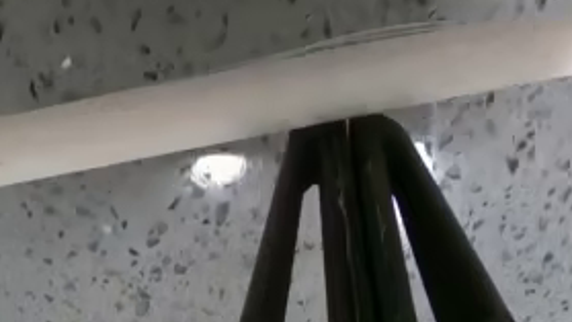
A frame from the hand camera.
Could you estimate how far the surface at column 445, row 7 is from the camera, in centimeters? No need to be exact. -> 14 cm.
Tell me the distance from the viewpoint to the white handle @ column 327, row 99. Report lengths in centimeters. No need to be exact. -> 10 cm.
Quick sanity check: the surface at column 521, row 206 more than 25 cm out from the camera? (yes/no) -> No.
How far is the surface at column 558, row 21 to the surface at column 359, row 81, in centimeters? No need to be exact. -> 3 cm.
